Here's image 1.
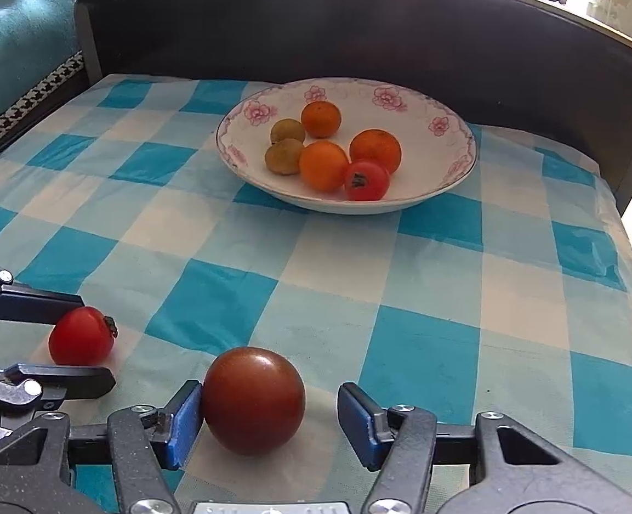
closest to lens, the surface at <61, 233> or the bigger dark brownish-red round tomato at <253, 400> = The bigger dark brownish-red round tomato at <253, 400>
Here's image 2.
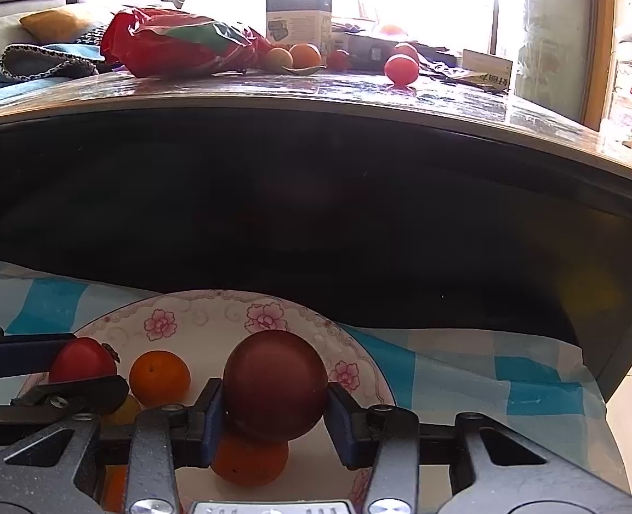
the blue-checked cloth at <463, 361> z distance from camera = 22.2 centimetres
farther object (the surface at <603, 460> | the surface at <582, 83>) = The surface at <582, 83>
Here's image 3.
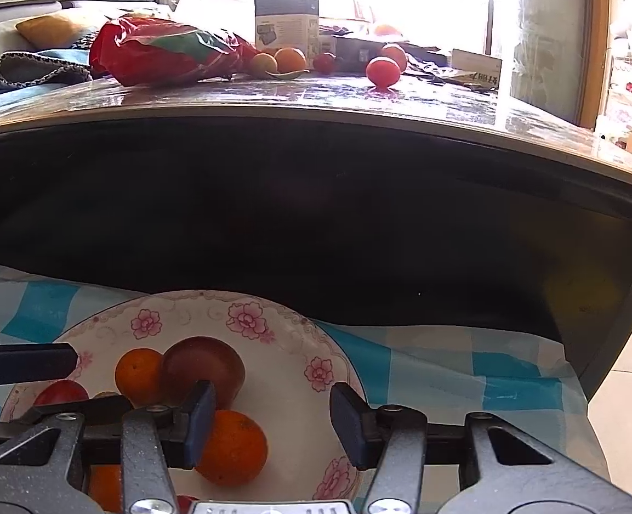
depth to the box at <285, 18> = 46.3 centimetres
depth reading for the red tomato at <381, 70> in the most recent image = 31.4 centimetres
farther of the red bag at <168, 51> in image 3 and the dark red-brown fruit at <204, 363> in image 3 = The red bag
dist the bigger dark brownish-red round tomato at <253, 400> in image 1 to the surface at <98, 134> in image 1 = 33.1 centimetres
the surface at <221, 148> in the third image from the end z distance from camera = 25.5 centimetres
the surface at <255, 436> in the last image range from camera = 16.0 centimetres
